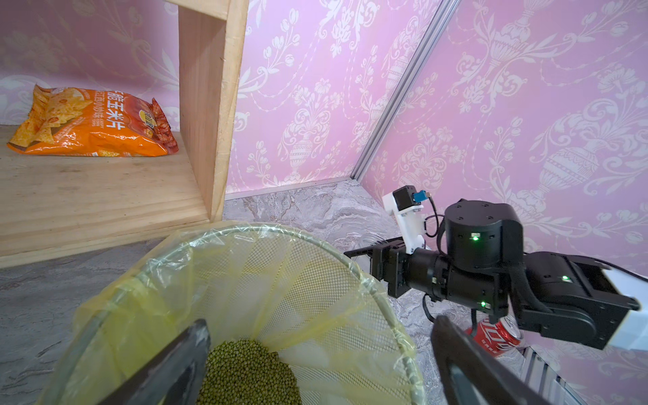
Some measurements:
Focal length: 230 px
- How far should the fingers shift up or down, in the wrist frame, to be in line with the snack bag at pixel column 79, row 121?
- I'd say 44 mm up.
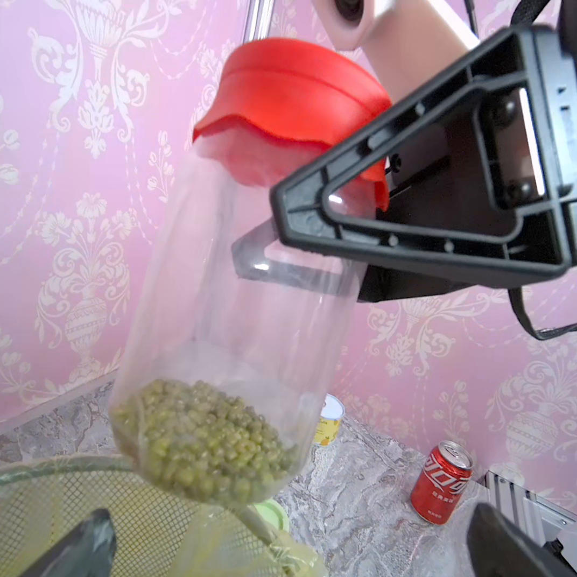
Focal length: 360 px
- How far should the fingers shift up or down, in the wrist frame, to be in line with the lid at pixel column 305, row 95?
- I'd say 94 mm up.
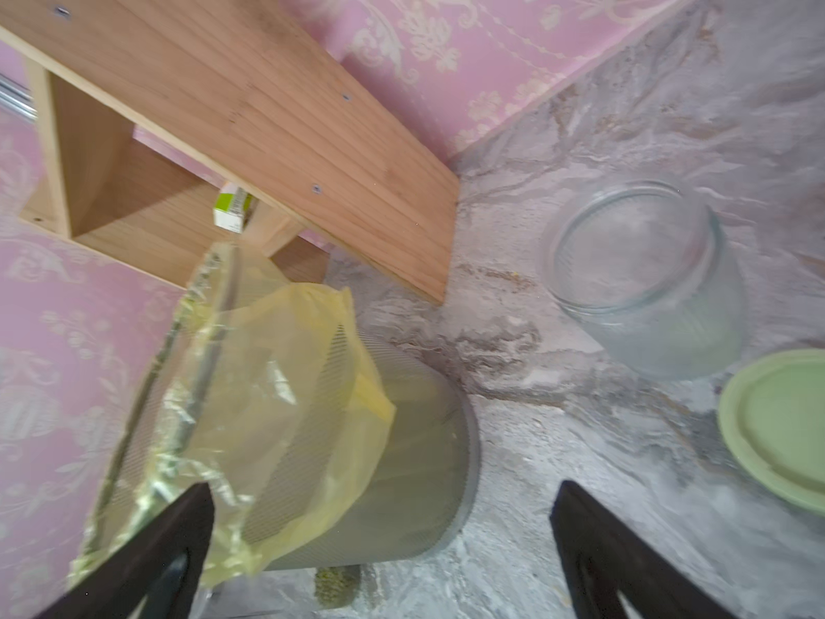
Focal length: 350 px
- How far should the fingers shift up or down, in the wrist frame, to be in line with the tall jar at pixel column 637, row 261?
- I'd say 28 mm up.
